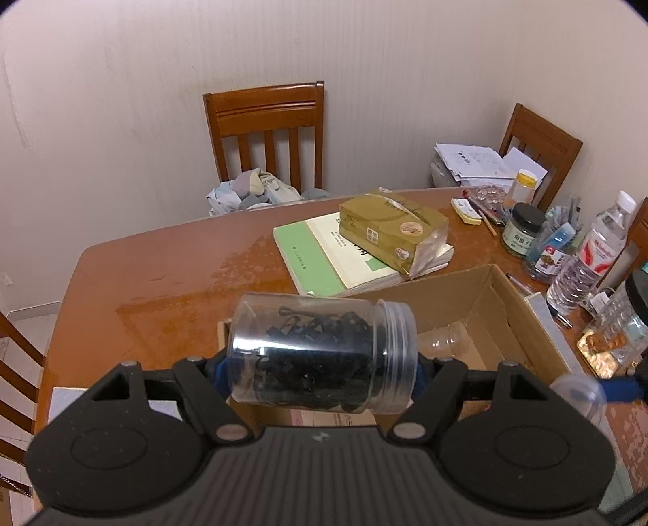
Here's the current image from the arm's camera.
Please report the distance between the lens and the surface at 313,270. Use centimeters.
About 40.3 cm
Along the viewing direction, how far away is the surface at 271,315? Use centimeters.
About 12.0 cm
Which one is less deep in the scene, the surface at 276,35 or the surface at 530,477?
The surface at 530,477
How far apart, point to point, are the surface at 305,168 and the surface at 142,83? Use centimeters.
About 65.2 cm
